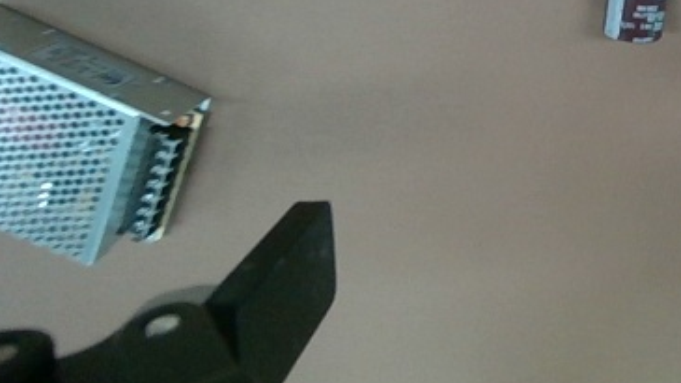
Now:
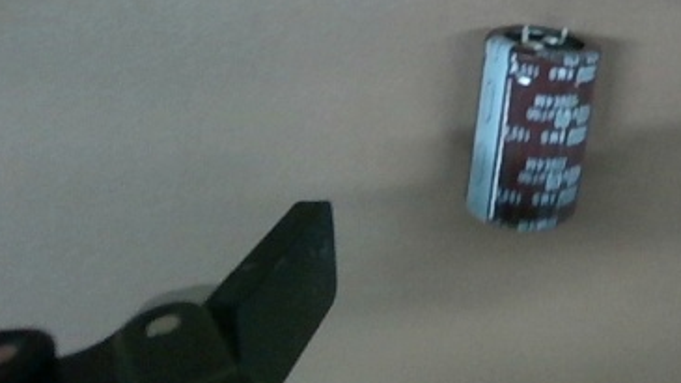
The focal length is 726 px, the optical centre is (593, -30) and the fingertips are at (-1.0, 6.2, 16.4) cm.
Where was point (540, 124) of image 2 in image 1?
out of view
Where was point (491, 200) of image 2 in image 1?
[618, 27]
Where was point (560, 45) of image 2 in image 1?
out of view
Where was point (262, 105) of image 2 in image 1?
out of view
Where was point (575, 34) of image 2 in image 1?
out of view
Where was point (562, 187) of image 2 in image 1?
[656, 21]
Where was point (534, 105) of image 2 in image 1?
out of view
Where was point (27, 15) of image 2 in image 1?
out of view
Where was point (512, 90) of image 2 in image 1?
out of view
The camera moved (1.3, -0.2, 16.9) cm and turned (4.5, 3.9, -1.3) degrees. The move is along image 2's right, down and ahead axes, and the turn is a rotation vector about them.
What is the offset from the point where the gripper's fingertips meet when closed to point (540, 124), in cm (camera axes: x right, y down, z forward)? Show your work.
Same point in image 1: out of view, so can't triangulate
Estimated depth: about 17.8 cm
Right of the camera = (x - centre x) * depth / focal length = (540 - 593) * 17.8 / 726 = -1.3 cm
Down from the camera = (y - centre y) * depth / focal length = (124 - (-30)) * 17.8 / 726 = 3.8 cm
Offset = (right, down, depth) - fingertips = (-1.3, 3.8, 17.8) - (-1.0, 6.2, 16.4) = (-0.3, -2.4, 1.4) cm
Would the fingertips close on that exact spot? no
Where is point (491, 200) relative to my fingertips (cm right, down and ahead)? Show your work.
Same point in image 1: (618, 27)
Lens distortion: small
Corrected for the turn = (618, 27) rotated by (-4.5, -3.9, 1.3) degrees = (567, 85)
Disparity in y = 85 - 200 = -115 px
Pixels from centre = 85 - (-30) = 115 px
Depth = (focal length * move down - pixels from centre * move ahead) / disparity = (726 * (-0.2) - 115 * 16.9) / (-115) = (-145.2 - 1943.5) / (-115) = -2088.7 / (-115) = 18.2 cm
Right of the camera = (x - centre x) * depth / focal length = (491 - 593) * 18.2 / 726 = -2.6 cm
Down from the camera = (y - centre y) * depth / focal length = (200 - (-30)) * 18.2 / 726 = 5.8 cm
Offset = (right, down, depth) - fingertips = (-2.6, 5.8, 18.2) - (-1.0, 6.2, 16.4) = (-1.6, -0.4, 1.8) cm
Would the fingertips close on that exact spot? no
